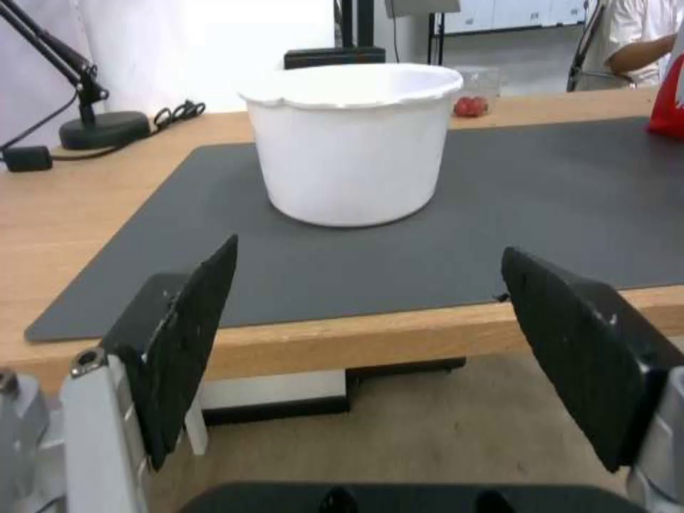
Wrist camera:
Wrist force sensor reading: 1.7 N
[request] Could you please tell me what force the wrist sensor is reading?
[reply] 1.7 N
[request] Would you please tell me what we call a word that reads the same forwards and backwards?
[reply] A palindrome
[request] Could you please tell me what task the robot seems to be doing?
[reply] Possibly reaching towards a tabletop container
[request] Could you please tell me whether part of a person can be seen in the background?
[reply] Yes, at the upper right
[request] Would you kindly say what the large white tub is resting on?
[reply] A dark grey mat
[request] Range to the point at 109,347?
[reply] 78 mm or so.
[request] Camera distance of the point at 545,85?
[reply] That's 3033 mm.
